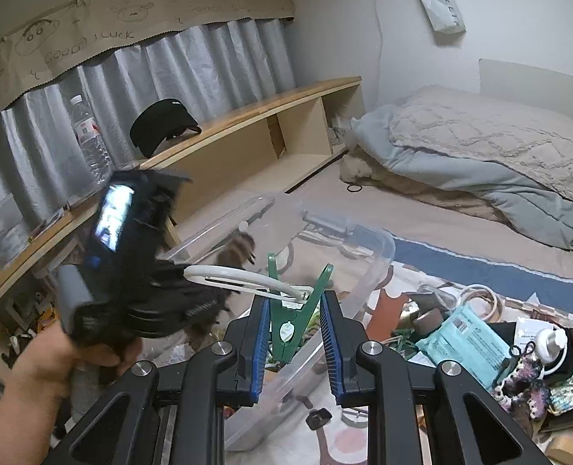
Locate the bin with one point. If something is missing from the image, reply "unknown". column 375, row 236
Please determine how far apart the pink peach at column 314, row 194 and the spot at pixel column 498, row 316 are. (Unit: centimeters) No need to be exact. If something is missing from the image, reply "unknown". unknown
